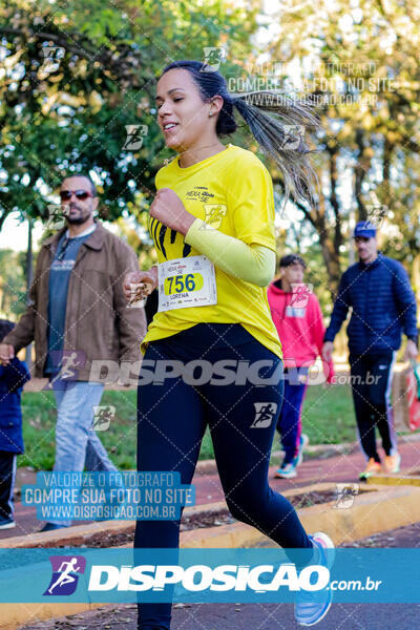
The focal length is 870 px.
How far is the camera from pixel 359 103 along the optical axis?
17.3 metres

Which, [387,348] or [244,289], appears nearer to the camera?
[244,289]

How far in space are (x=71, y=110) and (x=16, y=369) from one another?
459 cm

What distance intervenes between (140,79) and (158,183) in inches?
240

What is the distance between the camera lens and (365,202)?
70.7ft

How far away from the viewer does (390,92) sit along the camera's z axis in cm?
1758

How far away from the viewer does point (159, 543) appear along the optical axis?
9.48 ft

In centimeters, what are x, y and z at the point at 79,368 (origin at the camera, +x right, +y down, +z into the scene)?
(-80, 32, 532)

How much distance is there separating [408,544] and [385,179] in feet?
56.0

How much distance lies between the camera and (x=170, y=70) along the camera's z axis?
325cm

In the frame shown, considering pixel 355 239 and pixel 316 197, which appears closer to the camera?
pixel 316 197

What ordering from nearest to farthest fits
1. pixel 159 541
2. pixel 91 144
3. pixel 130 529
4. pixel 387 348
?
pixel 159 541 < pixel 130 529 < pixel 387 348 < pixel 91 144

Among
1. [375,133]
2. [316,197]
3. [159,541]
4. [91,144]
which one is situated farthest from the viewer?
[375,133]

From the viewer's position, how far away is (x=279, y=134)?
3.44 m

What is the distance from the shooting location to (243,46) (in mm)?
12805

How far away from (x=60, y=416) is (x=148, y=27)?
19.1 feet

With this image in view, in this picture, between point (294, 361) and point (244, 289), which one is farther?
point (294, 361)

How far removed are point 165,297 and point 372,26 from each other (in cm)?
1462

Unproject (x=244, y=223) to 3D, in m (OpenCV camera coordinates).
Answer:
(0.12, -0.32, 3.00)

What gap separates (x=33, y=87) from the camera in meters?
9.18

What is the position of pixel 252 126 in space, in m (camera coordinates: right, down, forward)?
(0.17, -0.74, 3.44)

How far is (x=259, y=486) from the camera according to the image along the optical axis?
124 inches

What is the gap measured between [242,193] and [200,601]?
7.36 feet
